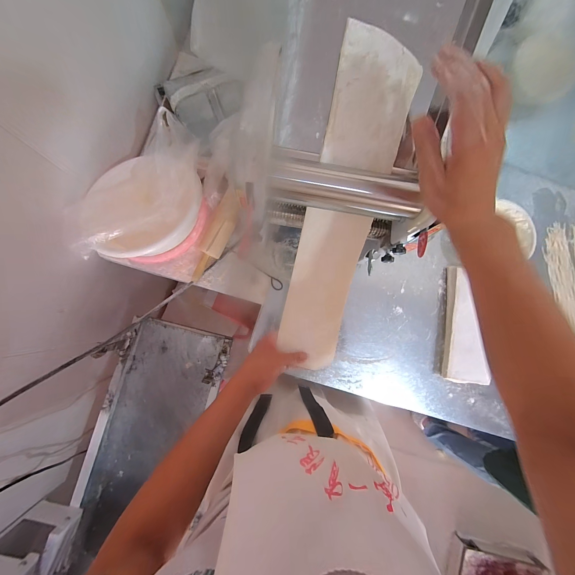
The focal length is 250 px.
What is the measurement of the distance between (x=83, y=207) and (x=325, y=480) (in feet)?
2.349

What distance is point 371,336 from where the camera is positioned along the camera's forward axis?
69.0 cm

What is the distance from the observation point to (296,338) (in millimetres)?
505

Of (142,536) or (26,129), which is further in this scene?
(26,129)

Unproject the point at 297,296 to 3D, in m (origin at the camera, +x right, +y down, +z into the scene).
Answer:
(0.021, 0.018, 0.511)

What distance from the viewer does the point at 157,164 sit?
21.92 inches

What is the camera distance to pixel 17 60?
0.428 meters

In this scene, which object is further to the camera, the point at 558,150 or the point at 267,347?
the point at 558,150

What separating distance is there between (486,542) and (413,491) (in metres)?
0.396

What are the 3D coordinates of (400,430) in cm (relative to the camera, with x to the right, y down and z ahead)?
(79.8, 100.8, 174.0)

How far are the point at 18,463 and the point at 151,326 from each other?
46.1 cm

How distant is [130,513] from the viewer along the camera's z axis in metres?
0.326

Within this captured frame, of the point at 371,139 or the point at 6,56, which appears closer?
the point at 371,139

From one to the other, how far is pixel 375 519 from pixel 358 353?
1.348 feet

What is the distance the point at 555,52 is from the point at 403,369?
101.1 centimetres

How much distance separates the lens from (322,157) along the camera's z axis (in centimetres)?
38.6

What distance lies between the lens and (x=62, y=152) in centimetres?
51.2

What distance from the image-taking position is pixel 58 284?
0.589 m

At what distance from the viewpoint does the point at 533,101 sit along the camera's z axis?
819 mm

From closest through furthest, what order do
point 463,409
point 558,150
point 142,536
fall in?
point 142,536 → point 463,409 → point 558,150

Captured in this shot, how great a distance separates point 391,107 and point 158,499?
63.4cm

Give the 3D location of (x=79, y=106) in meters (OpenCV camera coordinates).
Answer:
(-0.453, -0.396, 0.539)

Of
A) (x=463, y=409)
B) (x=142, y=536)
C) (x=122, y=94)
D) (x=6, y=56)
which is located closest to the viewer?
(x=142, y=536)
